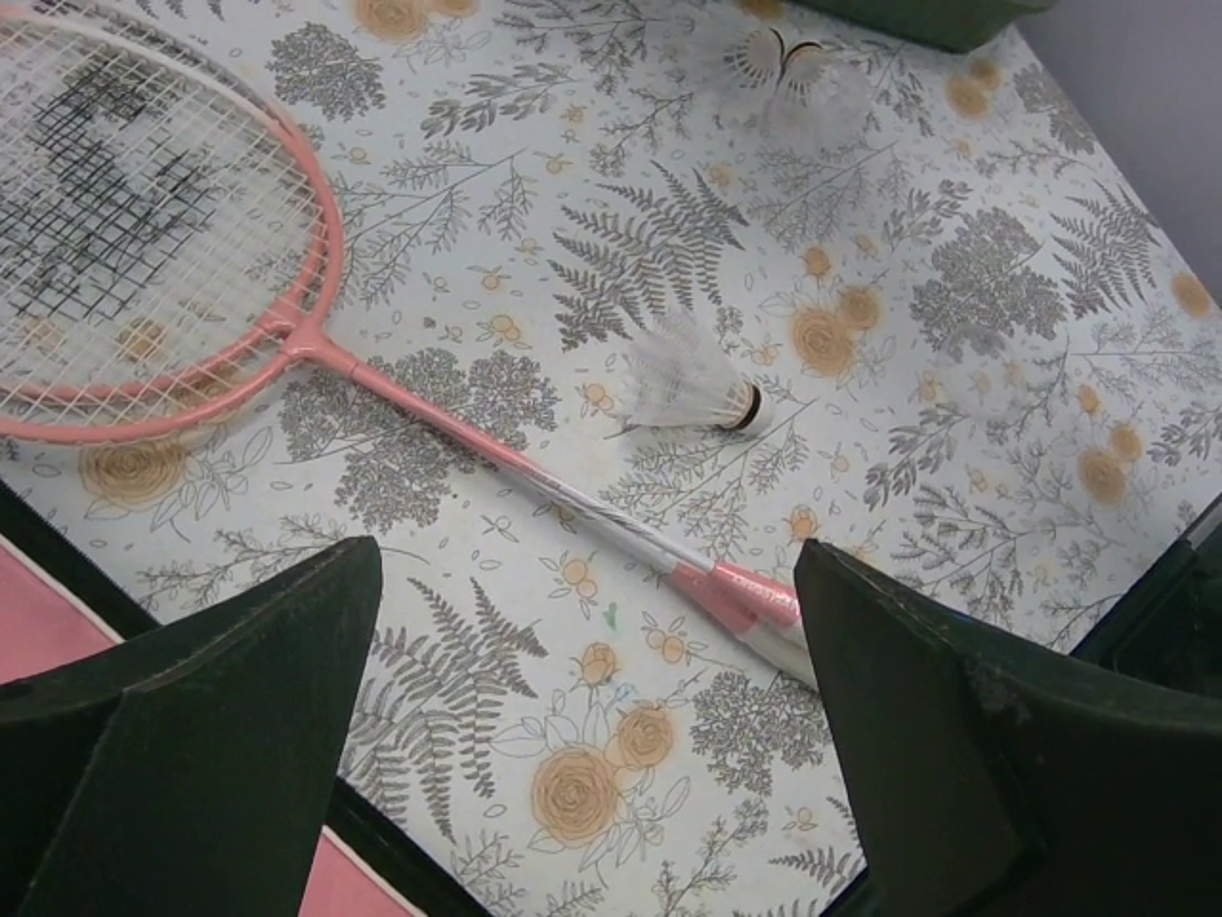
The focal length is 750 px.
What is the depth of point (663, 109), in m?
0.465
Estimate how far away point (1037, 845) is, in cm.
7.1
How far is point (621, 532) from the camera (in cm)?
37.3
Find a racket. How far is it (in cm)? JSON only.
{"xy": [172, 228], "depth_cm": 34.5}
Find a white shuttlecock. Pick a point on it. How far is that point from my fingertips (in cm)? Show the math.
Where the fingertips would meet: pixel (589, 556), depth ≈ 14.9 cm
White shuttlecock: pixel (778, 86), depth ≈ 49.8 cm
Forward = object depth − fingertip depth = 49.8 − 14.9 = 34.9 cm
Right of the fingertips ≈ 12.3 cm
Down from the fingertips ≈ -27.1 cm
Straight-line distance = √(forward² + right² + down²) = √(34.9² + 12.3² + (-27.1)²) = 45.9 cm
